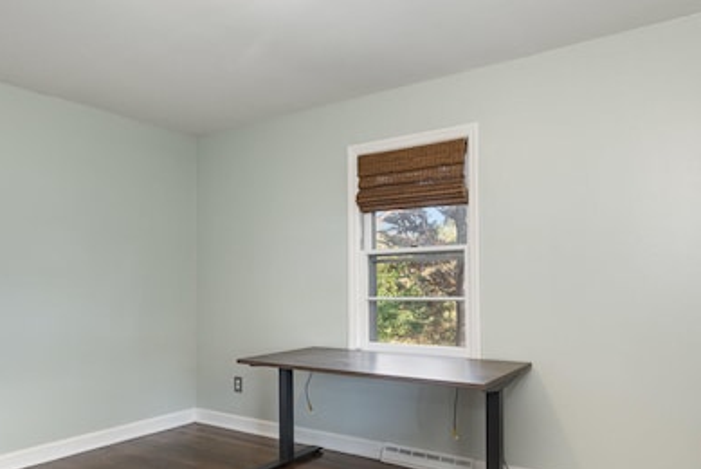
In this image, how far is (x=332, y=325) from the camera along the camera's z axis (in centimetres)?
384

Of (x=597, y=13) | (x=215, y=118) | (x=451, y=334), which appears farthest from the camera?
(x=215, y=118)

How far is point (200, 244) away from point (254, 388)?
1309 millimetres

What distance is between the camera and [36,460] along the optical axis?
3.45 metres

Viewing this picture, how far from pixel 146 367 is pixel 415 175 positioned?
2530 millimetres

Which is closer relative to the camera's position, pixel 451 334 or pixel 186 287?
pixel 451 334

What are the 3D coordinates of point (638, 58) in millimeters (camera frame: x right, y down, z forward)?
(1435, -864, 2894)

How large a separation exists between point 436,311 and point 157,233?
7.59 ft

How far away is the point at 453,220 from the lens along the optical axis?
3465mm

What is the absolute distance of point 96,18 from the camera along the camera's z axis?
2.71 metres

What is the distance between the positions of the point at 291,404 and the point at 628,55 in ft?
8.95

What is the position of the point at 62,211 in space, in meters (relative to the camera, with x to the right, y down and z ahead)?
(-1.96, -0.14, 3.77)

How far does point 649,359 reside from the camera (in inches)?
108

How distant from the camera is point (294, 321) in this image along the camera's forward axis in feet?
13.3

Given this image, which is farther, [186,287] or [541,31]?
[186,287]

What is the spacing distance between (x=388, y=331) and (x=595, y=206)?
4.86ft

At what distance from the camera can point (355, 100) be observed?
386 cm

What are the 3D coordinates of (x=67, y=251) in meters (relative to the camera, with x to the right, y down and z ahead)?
(-1.94, 0.13, 3.78)

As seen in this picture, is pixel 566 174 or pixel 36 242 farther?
pixel 36 242

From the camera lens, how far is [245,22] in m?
2.78

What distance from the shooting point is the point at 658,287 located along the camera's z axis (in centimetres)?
274

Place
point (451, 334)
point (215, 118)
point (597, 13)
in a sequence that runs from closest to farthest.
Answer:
1. point (597, 13)
2. point (451, 334)
3. point (215, 118)

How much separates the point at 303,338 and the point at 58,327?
167 cm
